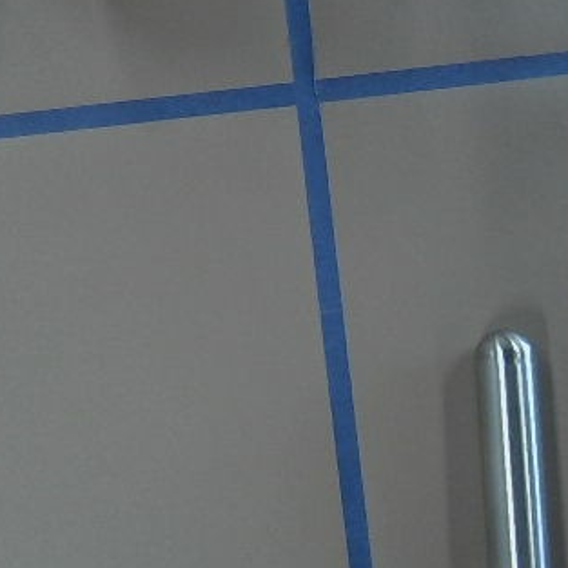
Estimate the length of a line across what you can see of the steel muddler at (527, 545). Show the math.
Physical size ≈ 2.5 cm
Edge pixels: (491, 548), (551, 544)
Size in the image = √((551 - 491)² + (548 - 544)²) = 60 px
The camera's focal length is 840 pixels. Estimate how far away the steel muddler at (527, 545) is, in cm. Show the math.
Depth = focal length × physical size / size in the image = 840 × 2.5 / 60 = 35.0 cm
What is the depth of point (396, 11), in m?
0.36
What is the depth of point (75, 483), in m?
0.36
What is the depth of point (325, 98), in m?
0.36
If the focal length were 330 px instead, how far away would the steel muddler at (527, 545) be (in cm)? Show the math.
Depth = focal length × physical size / size in the image = 330 × 2.5 / 60 = 13.8 cm
